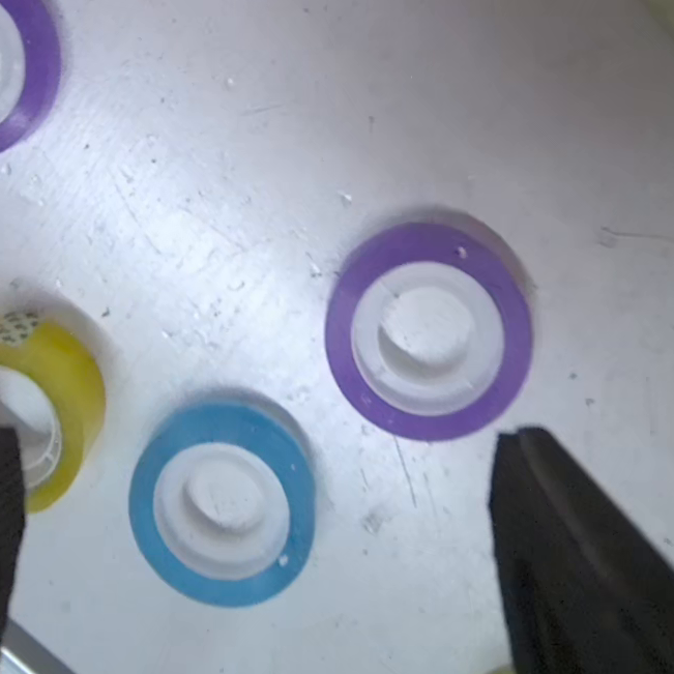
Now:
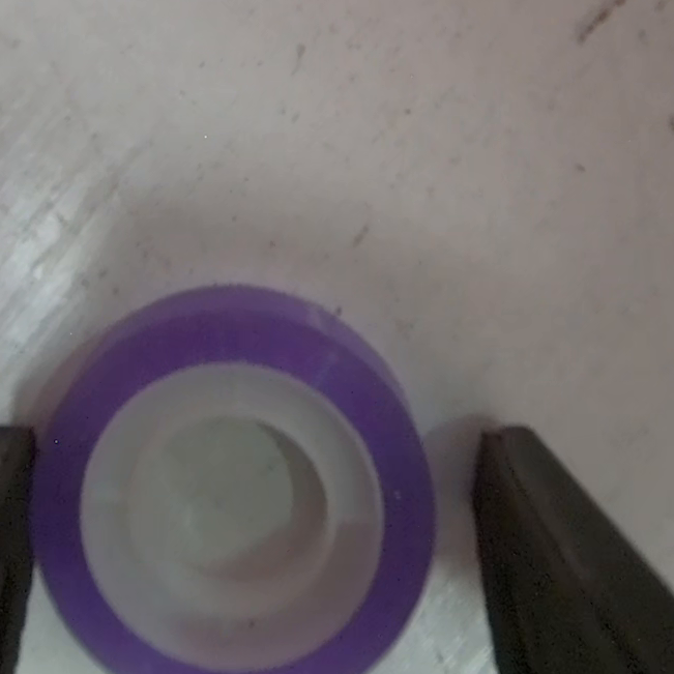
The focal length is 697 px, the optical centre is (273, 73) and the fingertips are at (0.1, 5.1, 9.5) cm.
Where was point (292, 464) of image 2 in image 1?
[3, 39]
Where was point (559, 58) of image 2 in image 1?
out of view
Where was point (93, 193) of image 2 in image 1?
out of view
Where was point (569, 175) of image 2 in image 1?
out of view
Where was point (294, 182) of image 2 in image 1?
out of view
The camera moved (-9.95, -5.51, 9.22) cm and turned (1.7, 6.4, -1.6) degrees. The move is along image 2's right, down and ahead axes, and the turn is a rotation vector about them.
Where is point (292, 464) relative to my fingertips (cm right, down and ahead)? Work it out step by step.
Same point in image 1: (3, 39)
Lens distortion: small
Corrected for the turn = (3, 39) rotated by (-1.7, -6.4, 1.6) degrees = (-90, 49)
Shift in y = 49 - 464 = -415 px
Pixels from centre = 49 - 73 = -24 px
Depth = (focal length · move down - pixels from centre · move ahead) / shift = (697 · (-5.51) - (-24) · 9.22) / (-415) = (-3840.47 - (-221.28)) / (-415) = -3619.19 / (-415) = 8.7 cm
Right of the camera ≈ 0.3 cm
Down from the camera ≈ 4.6 cm
From the fingertips = (right, down, depth) - fingertips = (0.3, 4.6, 8.7) - (0.1, 5.1, 9.5) = (0.2, -0.5, -0.8) cm
Between the fingers? yes
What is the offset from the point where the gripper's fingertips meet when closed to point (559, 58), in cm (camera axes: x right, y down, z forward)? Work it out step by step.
Same point in image 1: out of view, so can't triangulate
Depth by eye ≈ 9.3 cm
Right of the camera = (x - centre x) · depth / focal length = (559 - 273) · 9.3 / 697 = 3.8 cm
Down from the camera = (y - centre y) · depth / focal length = (58 - 73) · 9.3 / 697 = -0.2 cm
From the fingertips = (right, down, depth) - fingertips = (3.8, -0.2, 9.3) - (0.1, 5.1, 9.5) = (3.7, -5.3, -0.2) cm
Between the fingers? no
